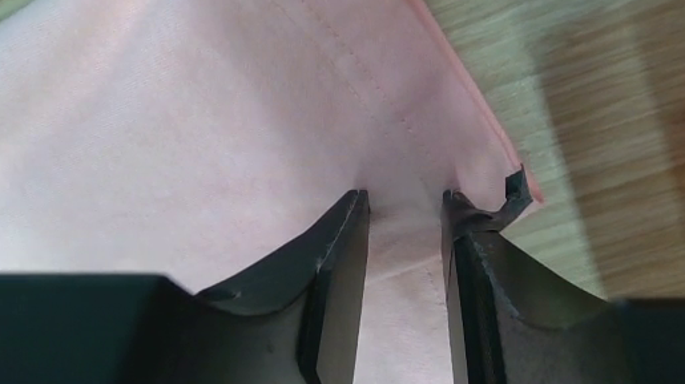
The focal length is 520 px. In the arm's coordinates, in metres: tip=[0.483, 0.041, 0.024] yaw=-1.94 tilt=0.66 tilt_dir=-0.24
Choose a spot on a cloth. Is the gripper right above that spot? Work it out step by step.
Cloth: pixel (244, 64)
Going straight down, the gripper lands at: (405, 199)
Error right in the image ≈ -0.047 m
Error up in the image ≈ 0.040 m
Image right, in the arm's axes = (cos(yaw), sin(yaw)) = (cos(-1.94), sin(-1.94)) = (-0.361, -0.933)
Image up, in the arm's axes = (-sin(yaw), cos(yaw)) = (0.933, -0.361)
Move = error right × image right + error up × image up = -0.047 × (-0.361, -0.933) + 0.040 × (0.933, -0.361) = (0.054, 0.029) m
New position = tip + move = (0.483, 0.041) + (0.054, 0.029) = (0.537, 0.070) m
Distance to move = √(0.054² + 0.029²) = 0.061 m
Lined up (within 0.02 m)? 0.061 ≥ 0.02, so no
